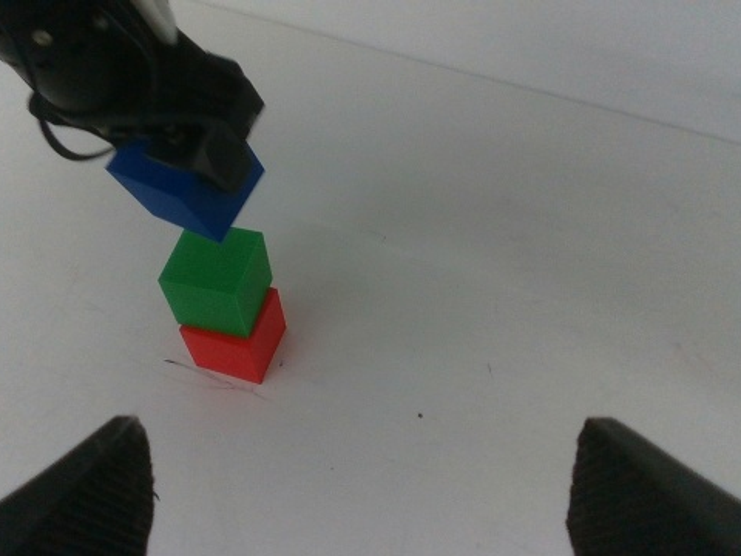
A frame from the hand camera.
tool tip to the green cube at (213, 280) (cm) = 30
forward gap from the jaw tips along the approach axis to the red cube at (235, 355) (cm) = 31
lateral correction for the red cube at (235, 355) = left
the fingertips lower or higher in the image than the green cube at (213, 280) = lower
